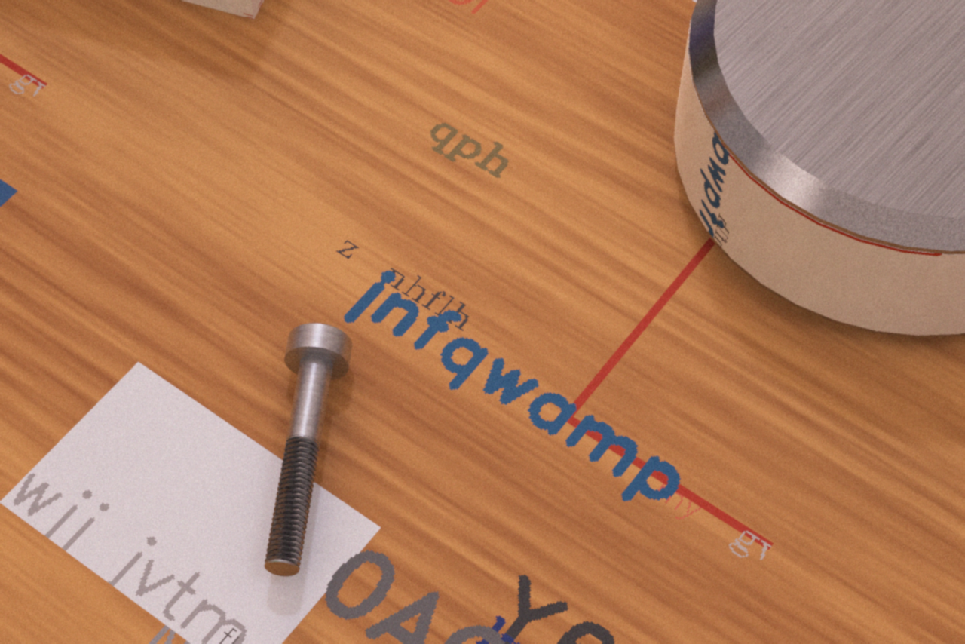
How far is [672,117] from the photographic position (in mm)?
363

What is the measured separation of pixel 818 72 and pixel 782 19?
1.3cm

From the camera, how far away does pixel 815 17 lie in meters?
0.33

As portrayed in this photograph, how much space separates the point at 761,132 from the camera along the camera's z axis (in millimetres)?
317

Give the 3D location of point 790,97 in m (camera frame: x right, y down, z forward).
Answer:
(0.053, -0.039, 0.321)

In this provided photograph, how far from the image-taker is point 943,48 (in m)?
0.33

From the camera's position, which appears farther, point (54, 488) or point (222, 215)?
point (222, 215)

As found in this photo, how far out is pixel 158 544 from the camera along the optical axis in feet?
1.02

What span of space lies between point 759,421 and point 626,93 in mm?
77

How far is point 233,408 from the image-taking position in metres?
0.33

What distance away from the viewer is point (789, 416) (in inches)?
12.87

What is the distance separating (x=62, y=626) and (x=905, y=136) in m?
0.16

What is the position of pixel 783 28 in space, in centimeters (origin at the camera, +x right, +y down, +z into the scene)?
(5.4, -5.2, 33.0)

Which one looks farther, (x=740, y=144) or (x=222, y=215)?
(x=222, y=215)

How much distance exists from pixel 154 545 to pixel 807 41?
143 millimetres

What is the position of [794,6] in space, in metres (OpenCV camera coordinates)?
(0.056, -0.057, 0.332)

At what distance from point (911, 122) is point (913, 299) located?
0.03 metres

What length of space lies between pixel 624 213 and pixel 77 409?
0.11 m

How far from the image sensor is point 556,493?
31.8 cm

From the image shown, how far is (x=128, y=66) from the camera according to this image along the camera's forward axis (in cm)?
36.9
